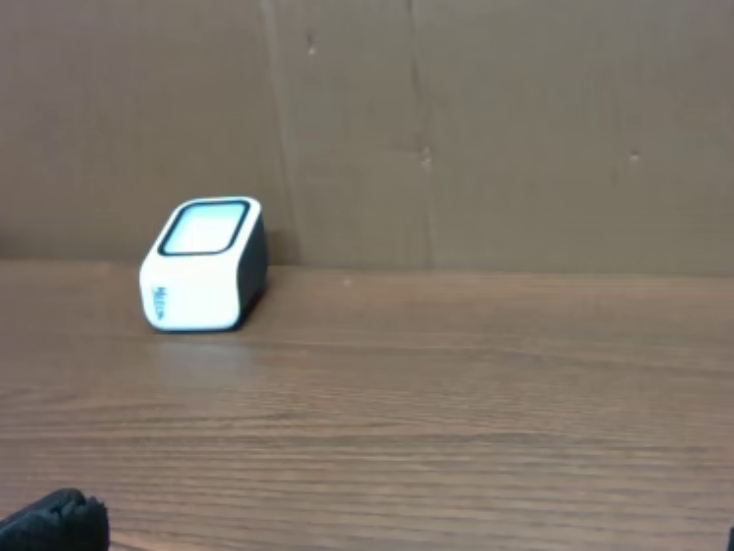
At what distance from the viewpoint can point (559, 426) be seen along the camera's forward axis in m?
0.40

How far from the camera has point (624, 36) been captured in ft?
1.68

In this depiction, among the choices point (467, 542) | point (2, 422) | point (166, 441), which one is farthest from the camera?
point (2, 422)

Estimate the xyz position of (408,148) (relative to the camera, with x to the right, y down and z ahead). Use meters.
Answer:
(0.041, -0.121, 0.614)

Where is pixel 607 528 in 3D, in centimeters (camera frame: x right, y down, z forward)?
(12.4, 13.1, 31.5)

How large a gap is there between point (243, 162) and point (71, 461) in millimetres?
351

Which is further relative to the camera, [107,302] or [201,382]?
[107,302]

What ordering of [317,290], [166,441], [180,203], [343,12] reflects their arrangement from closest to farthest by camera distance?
[166,441]
[343,12]
[317,290]
[180,203]

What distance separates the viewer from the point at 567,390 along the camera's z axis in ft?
1.41

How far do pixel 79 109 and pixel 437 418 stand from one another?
0.55 m

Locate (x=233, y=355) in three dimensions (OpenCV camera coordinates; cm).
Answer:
(-10.8, 6.6, 53.7)

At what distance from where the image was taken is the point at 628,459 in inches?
14.10

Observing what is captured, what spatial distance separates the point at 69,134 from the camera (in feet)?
2.46

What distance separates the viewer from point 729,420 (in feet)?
1.23

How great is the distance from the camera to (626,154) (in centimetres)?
54.7

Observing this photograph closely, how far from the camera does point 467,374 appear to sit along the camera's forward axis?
0.47m

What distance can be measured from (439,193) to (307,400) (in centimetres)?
25.8

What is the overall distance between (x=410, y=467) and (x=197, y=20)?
1.577 feet

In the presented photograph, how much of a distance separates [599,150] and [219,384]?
0.38 metres

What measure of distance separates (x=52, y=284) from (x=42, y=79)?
8.74 inches

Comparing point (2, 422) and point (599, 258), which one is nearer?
point (2, 422)

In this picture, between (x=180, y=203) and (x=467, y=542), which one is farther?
(x=180, y=203)

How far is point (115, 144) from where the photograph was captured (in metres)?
0.73
